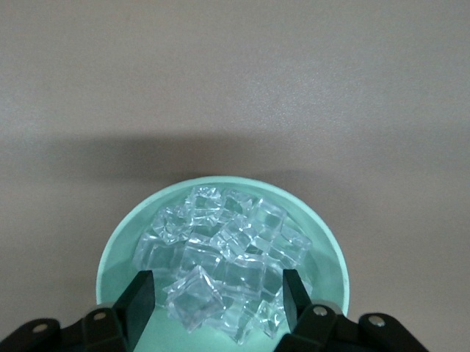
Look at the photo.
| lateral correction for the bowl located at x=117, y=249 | left |
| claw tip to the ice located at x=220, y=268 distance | 1.7 centimetres |
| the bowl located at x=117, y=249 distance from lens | 15.5 centimetres |
